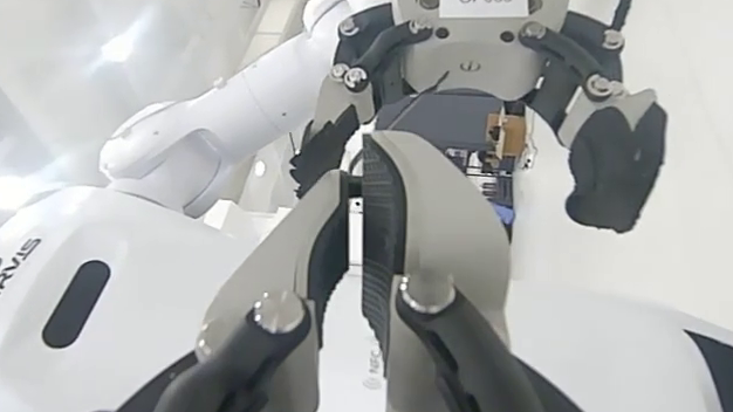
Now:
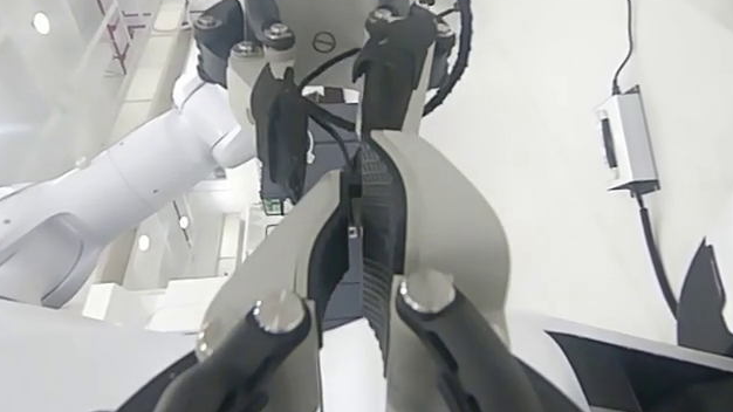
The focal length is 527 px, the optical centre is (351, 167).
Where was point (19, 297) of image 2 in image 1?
[165, 203]
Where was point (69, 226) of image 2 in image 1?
[208, 142]
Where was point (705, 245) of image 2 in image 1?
out of view
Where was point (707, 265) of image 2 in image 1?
out of view
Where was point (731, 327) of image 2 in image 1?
out of view
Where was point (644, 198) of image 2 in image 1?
out of view
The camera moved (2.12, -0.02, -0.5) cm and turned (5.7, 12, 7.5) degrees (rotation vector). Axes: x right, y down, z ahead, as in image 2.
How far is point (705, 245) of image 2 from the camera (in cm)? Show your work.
In image 1: out of view, so can't triangulate
Estimated depth ≈ 73.9 cm
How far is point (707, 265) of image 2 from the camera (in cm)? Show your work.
In image 1: out of view, so can't triangulate
Estimated depth ≈ 73.0 cm
